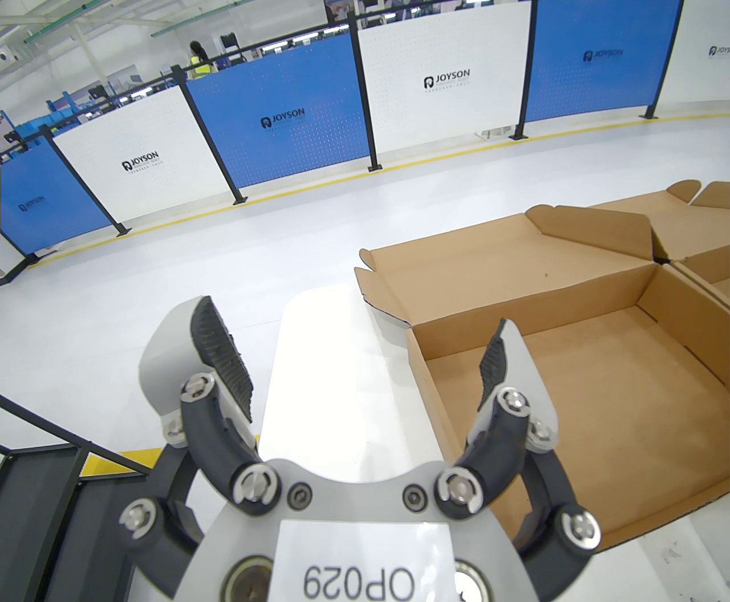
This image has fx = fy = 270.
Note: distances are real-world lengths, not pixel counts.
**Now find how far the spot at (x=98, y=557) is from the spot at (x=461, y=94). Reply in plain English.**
Around 3.48 m.

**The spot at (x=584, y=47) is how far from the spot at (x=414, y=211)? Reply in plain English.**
Close to 2.20 m.

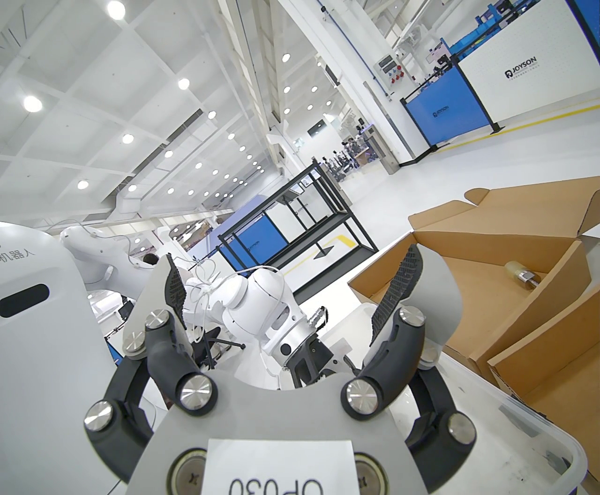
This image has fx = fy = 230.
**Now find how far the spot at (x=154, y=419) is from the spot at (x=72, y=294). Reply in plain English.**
Around 0.23 m.

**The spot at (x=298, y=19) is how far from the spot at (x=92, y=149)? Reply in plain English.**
Close to 3.75 m.

